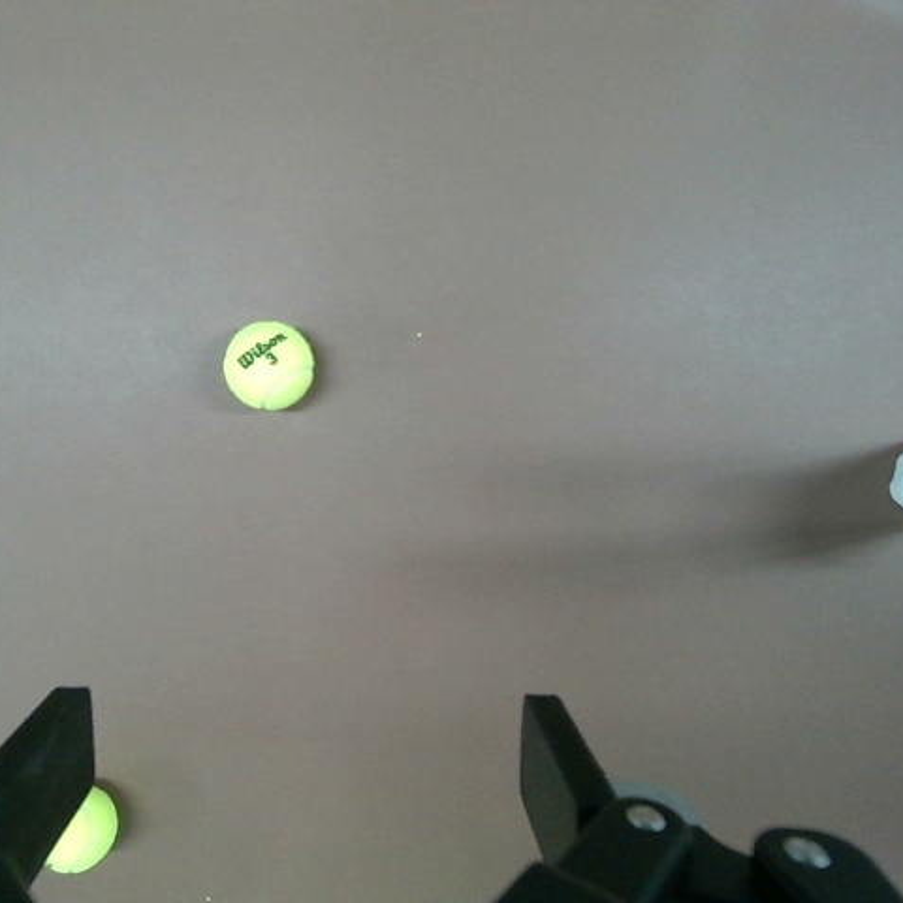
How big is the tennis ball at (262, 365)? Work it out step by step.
Real size ≈ 6.6 cm
Edges: (224, 365), (313, 365)
Apparent size = 313 - 224 = 89 px
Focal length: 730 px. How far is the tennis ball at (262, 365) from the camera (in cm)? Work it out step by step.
Distance = focal length × real size / apparent size = 730 × 6.6 / 89 = 54.1 cm
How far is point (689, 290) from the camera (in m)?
0.59
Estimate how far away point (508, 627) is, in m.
0.62
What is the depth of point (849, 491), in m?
0.61
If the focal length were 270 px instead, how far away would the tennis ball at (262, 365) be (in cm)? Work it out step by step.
Distance = focal length × real size / apparent size = 270 × 6.6 / 89 = 20.0 cm
